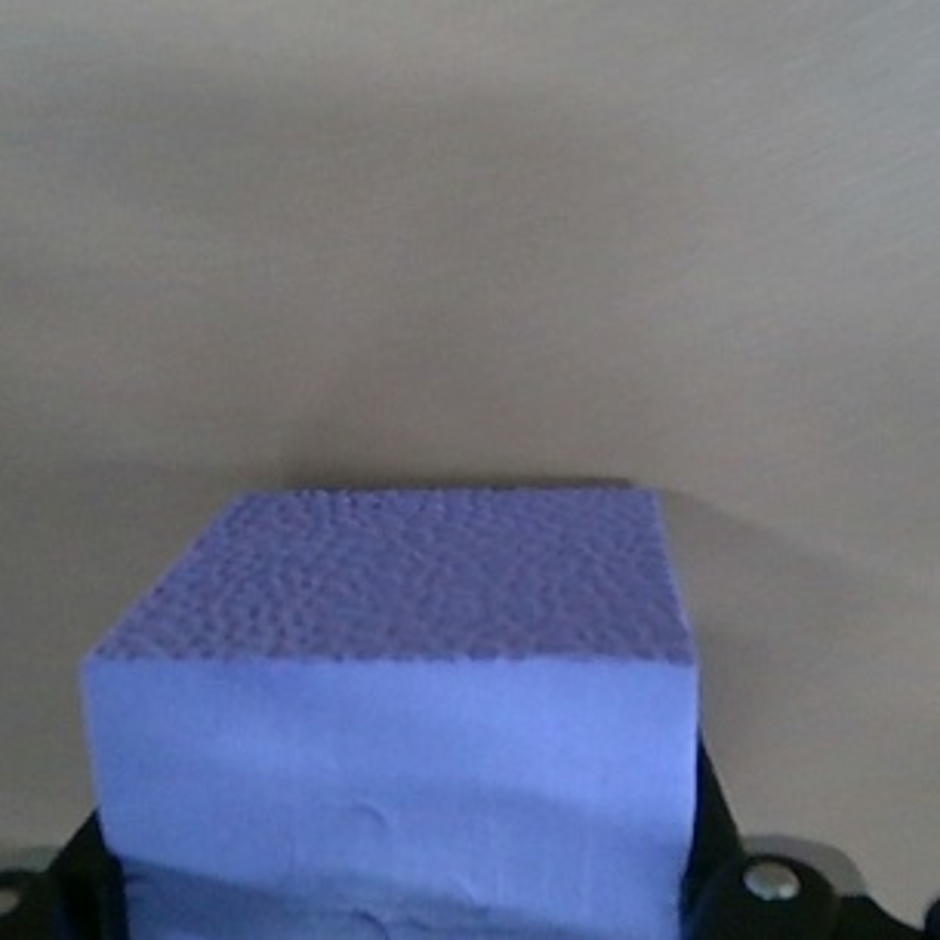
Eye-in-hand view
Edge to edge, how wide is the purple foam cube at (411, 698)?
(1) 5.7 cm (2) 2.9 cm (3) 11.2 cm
1
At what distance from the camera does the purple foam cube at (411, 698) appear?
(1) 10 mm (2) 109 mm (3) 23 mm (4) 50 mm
2
